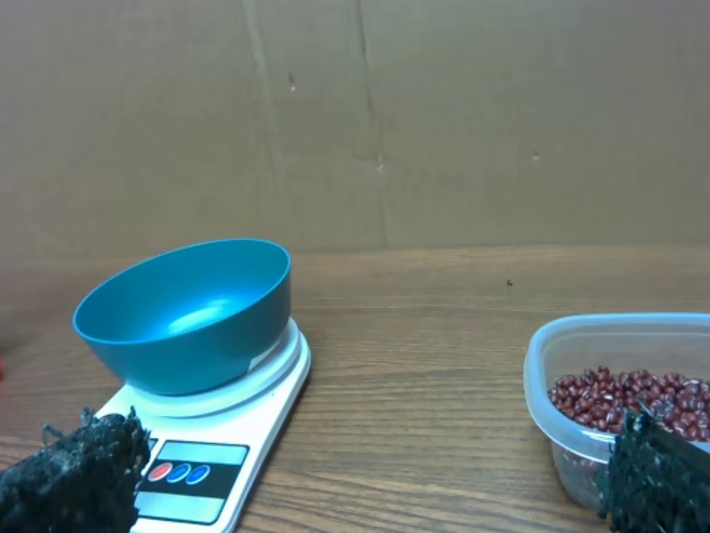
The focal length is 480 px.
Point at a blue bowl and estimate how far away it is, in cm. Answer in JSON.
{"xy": [185, 316], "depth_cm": 44.6}
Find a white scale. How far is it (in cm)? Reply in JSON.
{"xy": [215, 428], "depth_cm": 34.2}
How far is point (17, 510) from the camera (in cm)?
6.2
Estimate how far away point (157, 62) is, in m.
0.623
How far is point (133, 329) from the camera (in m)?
0.412
